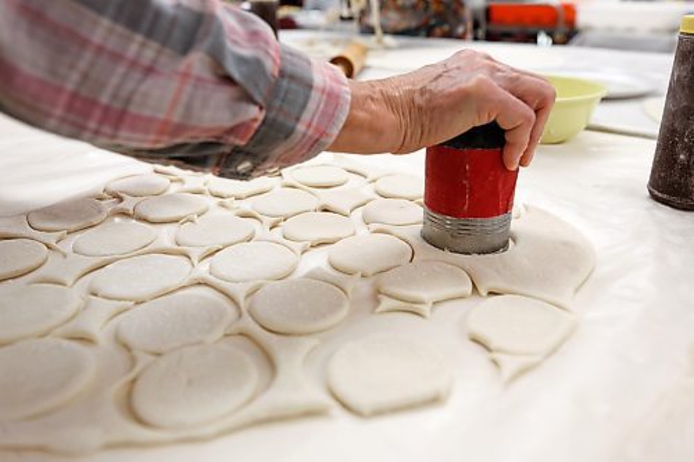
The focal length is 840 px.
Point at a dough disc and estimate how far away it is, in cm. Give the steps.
Location: (193, 386)
Endpoints: (132, 403), (256, 369)
Span in pixels = √((256 − 132)² + (403 − 369)²) = 129 px
Actual span ≈ 8.2 cm
Depth = focal length × actual span / span in pixels = 840 × 8.2 / 129 = 53.4 cm
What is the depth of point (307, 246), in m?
0.709
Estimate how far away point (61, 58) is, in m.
0.498
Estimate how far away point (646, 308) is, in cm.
62.0
